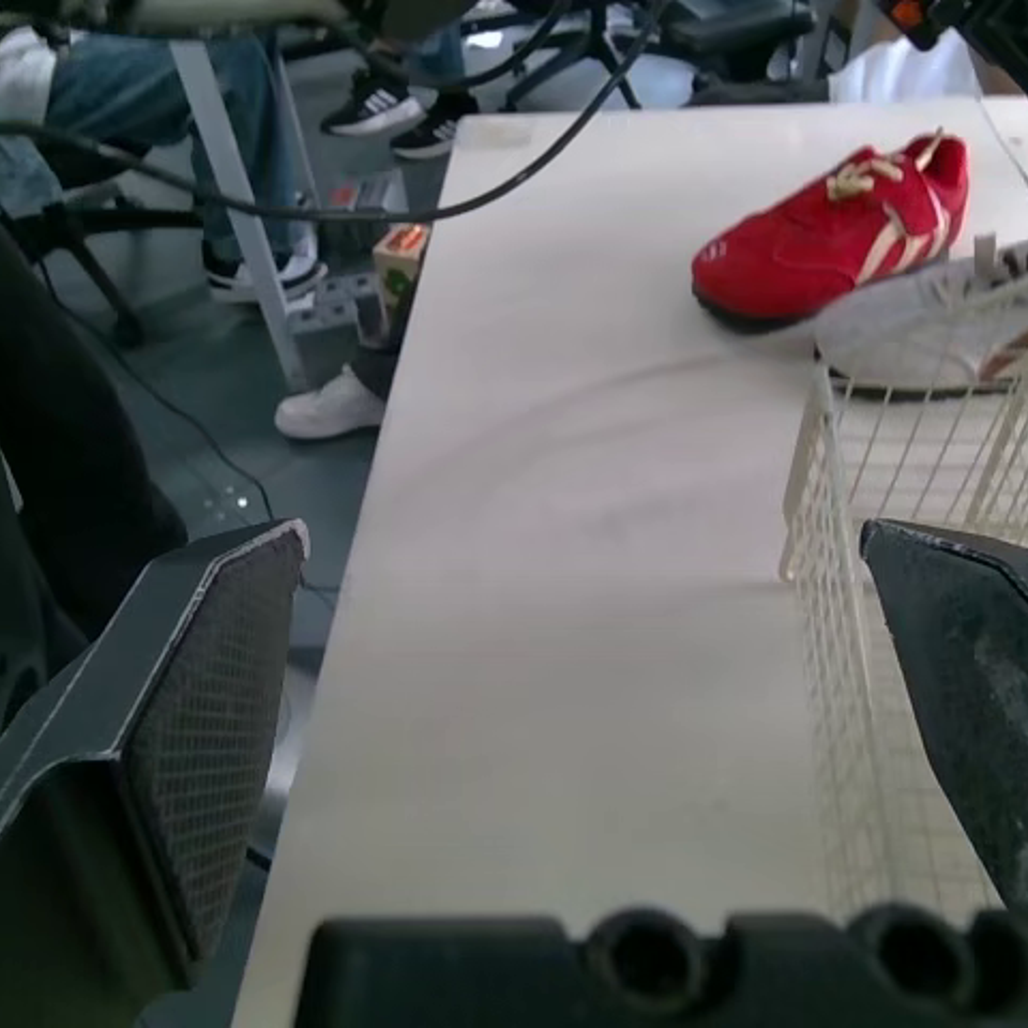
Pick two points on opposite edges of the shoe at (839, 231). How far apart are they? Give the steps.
Real size ≈ 15.3 cm
Edge pixels: (696, 296), (967, 173)
Apparent size = √((967 - 696)² + (296 - 173)²) = 298 px
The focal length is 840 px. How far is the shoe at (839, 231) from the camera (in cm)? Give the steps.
Distance = focal length · real size / apparent size = 840 · 15.3 / 298 = 43.1 cm
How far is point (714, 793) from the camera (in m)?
0.283
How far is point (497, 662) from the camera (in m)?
0.326
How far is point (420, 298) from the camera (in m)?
0.490
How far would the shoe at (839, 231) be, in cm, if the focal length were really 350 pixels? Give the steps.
Distance = focal length · real size / apparent size = 350 · 15.3 / 298 = 18.0 cm
